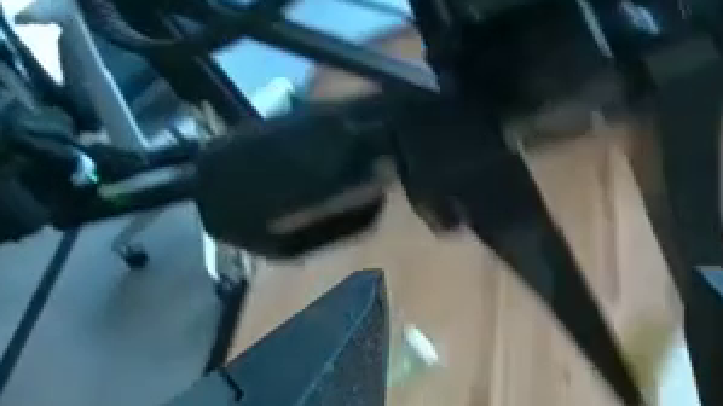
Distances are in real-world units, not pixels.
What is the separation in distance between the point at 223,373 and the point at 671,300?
0.454 m

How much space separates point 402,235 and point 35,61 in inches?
53.20

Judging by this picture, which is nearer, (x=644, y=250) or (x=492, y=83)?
(x=492, y=83)

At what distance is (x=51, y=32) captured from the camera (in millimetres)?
1772

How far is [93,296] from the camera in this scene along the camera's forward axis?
2244 mm

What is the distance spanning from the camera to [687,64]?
0.574 feet

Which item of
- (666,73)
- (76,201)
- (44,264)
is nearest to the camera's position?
(666,73)

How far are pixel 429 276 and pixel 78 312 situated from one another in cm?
183.9

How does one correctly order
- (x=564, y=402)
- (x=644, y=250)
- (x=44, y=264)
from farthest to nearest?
(x=44, y=264), (x=644, y=250), (x=564, y=402)

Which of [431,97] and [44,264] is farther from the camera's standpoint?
[44,264]

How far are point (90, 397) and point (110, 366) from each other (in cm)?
8.2

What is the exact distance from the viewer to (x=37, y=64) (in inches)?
68.43

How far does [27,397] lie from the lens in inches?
83.16

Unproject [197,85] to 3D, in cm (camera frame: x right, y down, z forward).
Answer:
(-13.2, -9.8, 67.0)

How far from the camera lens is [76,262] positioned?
2386 mm

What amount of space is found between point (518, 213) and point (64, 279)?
2.350 m

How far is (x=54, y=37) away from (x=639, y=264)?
1.568m

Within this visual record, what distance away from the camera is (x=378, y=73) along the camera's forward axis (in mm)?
625

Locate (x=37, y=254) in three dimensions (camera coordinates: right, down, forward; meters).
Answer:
(-0.952, 0.150, 2.514)

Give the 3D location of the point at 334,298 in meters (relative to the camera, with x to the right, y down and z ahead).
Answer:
(-0.003, 0.011, 0.096)

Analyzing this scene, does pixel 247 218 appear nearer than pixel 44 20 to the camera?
Yes

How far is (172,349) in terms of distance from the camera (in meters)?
1.959

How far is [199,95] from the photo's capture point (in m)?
0.679
